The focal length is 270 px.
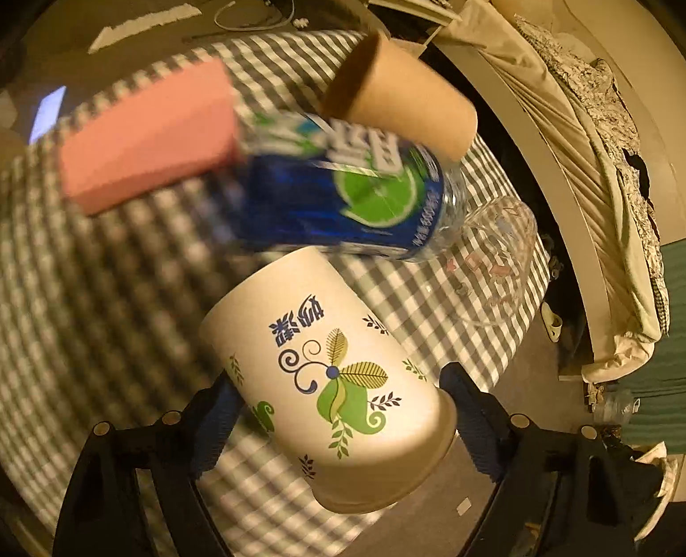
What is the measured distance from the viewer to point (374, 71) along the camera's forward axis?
110 mm

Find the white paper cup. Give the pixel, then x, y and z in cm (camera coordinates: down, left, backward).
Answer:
[328,382], at (3.0, 0.4, -7.6)

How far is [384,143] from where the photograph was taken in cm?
11.7

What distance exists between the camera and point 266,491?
11.9cm

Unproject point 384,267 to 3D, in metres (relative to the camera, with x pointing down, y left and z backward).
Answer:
(-0.007, -0.027, -0.177)

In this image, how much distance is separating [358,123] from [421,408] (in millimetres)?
135

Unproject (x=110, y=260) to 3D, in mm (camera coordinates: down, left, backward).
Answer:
(-12, 132, -114)

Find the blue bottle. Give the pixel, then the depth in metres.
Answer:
[328, 190], 0.103 metres

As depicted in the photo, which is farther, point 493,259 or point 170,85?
point 493,259

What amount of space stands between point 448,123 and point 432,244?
0.08m

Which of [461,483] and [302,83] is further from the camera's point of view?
[461,483]

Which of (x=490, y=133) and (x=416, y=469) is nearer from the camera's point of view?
(x=416, y=469)

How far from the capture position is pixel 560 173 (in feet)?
2.52

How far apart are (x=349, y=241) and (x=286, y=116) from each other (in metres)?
0.06

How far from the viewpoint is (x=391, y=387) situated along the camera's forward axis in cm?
7.9

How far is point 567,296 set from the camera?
114.2 cm

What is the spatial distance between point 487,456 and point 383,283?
4.89 inches

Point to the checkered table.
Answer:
(102, 275)

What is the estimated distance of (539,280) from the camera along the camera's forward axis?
256 mm

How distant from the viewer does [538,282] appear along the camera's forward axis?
254 mm
